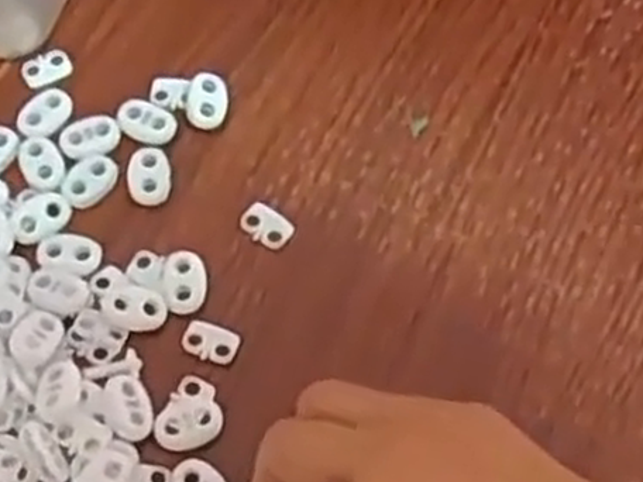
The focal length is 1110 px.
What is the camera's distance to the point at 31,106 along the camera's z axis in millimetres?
409

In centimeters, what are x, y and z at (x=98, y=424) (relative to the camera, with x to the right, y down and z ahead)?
(-7.3, 6.0, 35.9)

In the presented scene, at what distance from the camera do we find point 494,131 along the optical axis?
0.42 m

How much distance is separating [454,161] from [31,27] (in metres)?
0.17

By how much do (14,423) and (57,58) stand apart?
145mm

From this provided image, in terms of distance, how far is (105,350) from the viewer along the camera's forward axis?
37.5 centimetres

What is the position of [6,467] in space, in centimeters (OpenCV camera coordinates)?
(-10.1, 7.2, 34.9)

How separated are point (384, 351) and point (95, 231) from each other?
11.1 cm

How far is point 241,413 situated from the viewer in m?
0.37

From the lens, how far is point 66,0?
1.429 ft

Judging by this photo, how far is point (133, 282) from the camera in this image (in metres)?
0.39

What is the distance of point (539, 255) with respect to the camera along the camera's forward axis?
40.2cm

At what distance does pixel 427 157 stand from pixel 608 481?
0.436 ft

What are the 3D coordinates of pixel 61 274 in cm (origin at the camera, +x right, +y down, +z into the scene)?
(-9.0, 1.1, 37.9)

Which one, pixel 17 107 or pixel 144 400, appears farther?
pixel 17 107

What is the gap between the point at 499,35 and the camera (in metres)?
0.44

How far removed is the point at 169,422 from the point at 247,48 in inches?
6.02

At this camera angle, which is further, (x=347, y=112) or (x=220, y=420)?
(x=347, y=112)

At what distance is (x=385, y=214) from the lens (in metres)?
0.41

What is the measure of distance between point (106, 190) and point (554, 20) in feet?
0.63

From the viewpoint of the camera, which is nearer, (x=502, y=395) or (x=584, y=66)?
(x=502, y=395)
